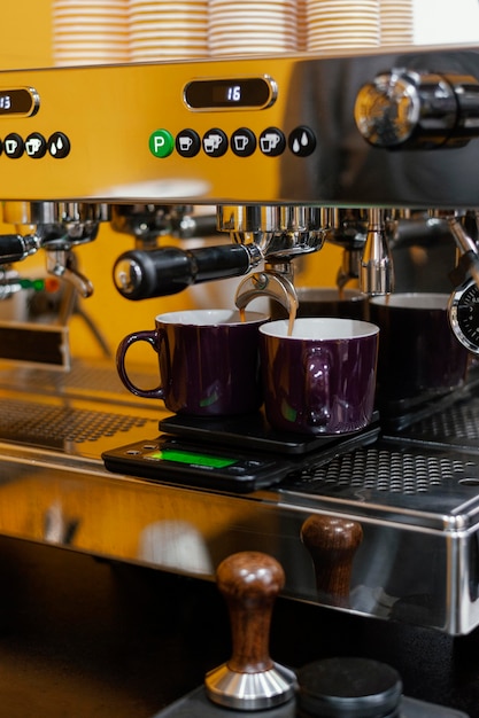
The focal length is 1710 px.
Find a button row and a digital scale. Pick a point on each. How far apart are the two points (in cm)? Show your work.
Button row: at (234, 142), depth ≈ 117.1 cm
Digital scale: at (230, 453), depth ≈ 121.9 cm
Offset across the image ≈ 21.6 cm
Depth offset = 121.9 - 117.1 = 4.8 cm
Total distance = √(offset across the image² + depth offset²) = √(21.6² + 4.8²) = 22.1 cm
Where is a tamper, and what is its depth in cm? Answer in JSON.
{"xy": [249, 635], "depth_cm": 107.1}
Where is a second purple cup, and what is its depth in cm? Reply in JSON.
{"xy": [202, 361], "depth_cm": 125.9}
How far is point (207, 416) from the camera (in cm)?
126.6
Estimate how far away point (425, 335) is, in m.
1.35
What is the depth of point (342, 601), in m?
1.14
